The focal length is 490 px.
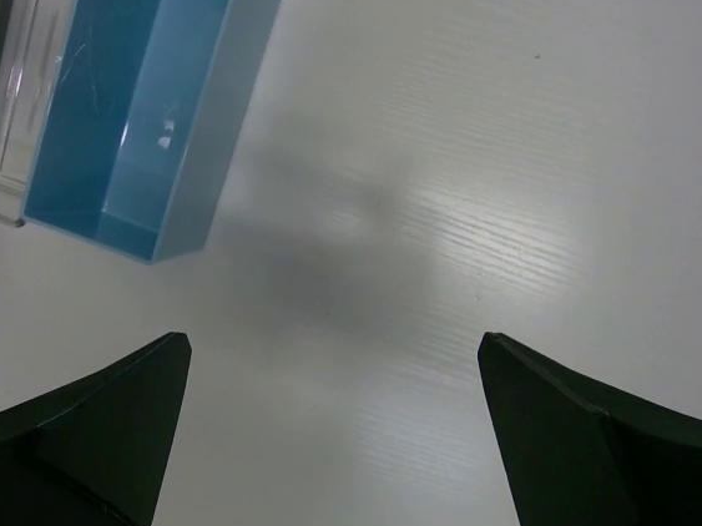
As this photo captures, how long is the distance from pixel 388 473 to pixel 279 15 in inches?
11.54

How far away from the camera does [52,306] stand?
0.320 metres

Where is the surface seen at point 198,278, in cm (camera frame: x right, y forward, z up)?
(-9.7, 31.2, -1.0)

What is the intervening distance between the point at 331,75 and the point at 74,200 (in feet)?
0.539

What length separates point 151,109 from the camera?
0.973 feet

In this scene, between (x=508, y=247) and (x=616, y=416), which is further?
(x=508, y=247)

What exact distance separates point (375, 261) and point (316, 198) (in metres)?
0.053

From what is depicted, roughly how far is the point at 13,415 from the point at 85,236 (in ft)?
0.601

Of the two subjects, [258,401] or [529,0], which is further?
[258,401]

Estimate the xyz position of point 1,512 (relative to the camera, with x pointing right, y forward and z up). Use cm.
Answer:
(-4.8, 6.5, -3.4)

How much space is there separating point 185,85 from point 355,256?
0.146 m

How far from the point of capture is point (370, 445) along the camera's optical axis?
1.042 ft

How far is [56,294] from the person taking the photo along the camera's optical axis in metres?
0.319

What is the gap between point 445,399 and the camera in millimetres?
311

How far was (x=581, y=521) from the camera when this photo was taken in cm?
8.8

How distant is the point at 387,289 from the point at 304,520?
168mm

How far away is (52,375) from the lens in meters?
0.327

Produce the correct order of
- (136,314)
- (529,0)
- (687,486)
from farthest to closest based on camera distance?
(136,314) > (529,0) > (687,486)

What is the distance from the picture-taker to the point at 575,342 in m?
0.301

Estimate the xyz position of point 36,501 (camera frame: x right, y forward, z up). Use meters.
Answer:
(-0.048, 0.072, -0.036)

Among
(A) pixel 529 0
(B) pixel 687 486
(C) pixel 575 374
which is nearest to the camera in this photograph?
(B) pixel 687 486

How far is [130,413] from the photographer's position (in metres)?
0.105

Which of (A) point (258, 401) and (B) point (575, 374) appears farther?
(A) point (258, 401)
